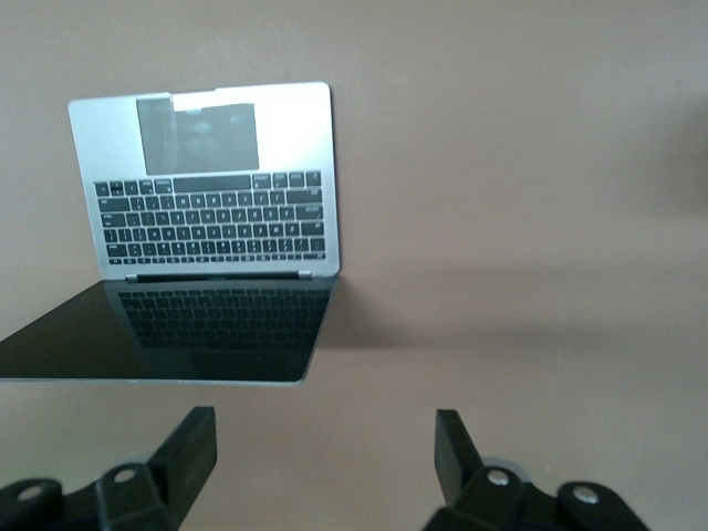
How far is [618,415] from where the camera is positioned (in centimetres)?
51.8

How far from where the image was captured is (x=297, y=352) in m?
0.353

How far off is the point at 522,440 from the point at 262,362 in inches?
14.72

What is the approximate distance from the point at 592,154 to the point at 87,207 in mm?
583

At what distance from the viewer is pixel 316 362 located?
0.541 meters

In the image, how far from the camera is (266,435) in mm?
574

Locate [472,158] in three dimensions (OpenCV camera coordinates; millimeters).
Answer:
(127, -118, 466)

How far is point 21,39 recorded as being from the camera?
48.4 centimetres

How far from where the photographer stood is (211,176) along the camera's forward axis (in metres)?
0.490

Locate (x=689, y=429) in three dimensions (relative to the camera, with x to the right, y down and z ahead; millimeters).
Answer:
(403, 197, 513)

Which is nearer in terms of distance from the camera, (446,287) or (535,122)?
(535,122)

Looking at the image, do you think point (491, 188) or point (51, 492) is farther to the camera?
point (491, 188)

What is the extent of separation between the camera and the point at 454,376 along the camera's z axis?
527 millimetres

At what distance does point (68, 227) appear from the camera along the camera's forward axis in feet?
1.738

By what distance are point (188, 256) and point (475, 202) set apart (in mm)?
343

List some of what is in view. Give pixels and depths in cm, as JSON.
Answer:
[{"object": "laptop", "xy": [211, 198], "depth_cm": 49.6}]

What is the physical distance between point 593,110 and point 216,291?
452 millimetres

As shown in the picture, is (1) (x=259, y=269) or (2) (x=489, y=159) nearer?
(2) (x=489, y=159)
